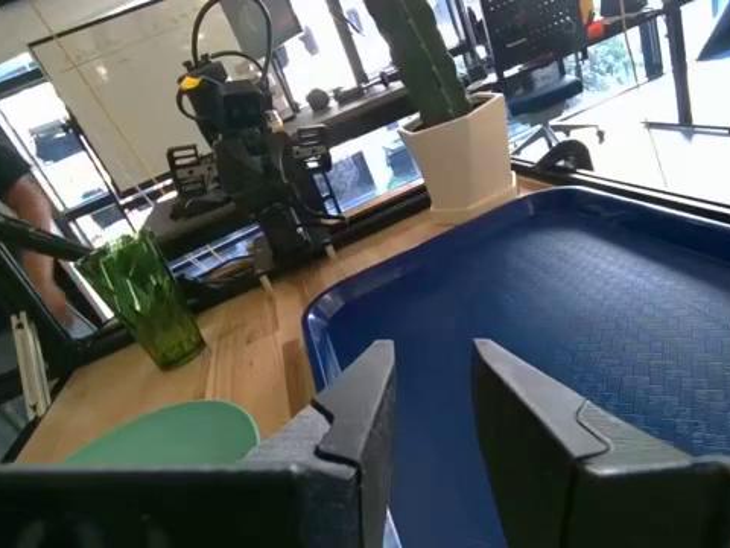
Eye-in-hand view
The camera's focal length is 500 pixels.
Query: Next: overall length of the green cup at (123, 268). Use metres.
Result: 0.17 metres
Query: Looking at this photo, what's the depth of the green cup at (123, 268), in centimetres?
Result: 56 centimetres
